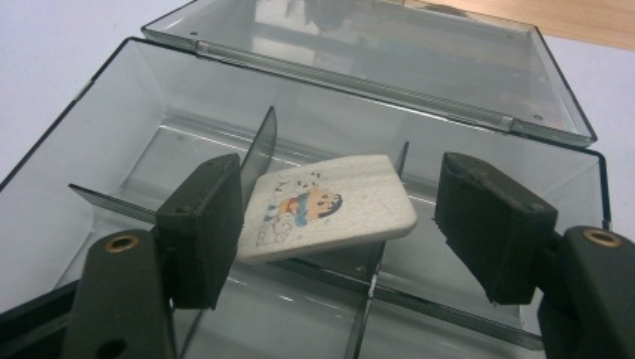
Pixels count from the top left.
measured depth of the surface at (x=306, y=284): 13 cm
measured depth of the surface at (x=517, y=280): 7 cm
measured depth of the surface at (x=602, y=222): 10 cm
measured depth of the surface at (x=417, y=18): 21 cm
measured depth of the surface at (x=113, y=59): 13 cm
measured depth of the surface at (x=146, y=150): 16 cm
